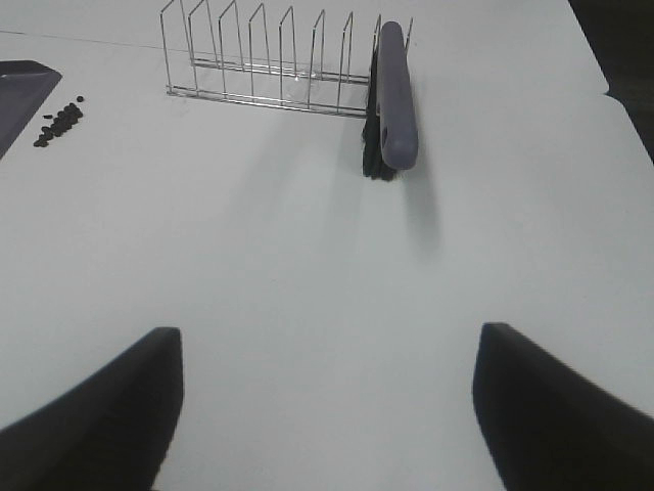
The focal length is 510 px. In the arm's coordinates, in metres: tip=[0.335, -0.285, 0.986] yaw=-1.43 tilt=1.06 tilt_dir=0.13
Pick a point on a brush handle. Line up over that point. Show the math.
Brush handle: at (399, 137)
Spot straight below the gripper: below the picture
Gap right in the picture ≈ 0.064 m
Gap up in the picture ≈ 0.253 m
Picture right, in the arm's axes = (cos(yaw), sin(yaw)) = (cos(-1.43), sin(-1.43)) = (0.140, -0.990)
Picture up, in the arm's axes = (-sin(yaw), cos(yaw)) = (0.990, 0.140)
Move = gap right × picture right + gap up × picture up = 0.064 × (0.140, -0.990) + 0.253 × (0.990, 0.140) = (0.259, -0.028) m
Target = tip + move = (0.335, -0.285) + (0.259, -0.028) = (0.594, -0.313) m
Distance to move = √(0.259² + (-0.028)²) = 0.261 m
Lined up already (within 0.02 m)? 0.261 ≥ 0.02, so no
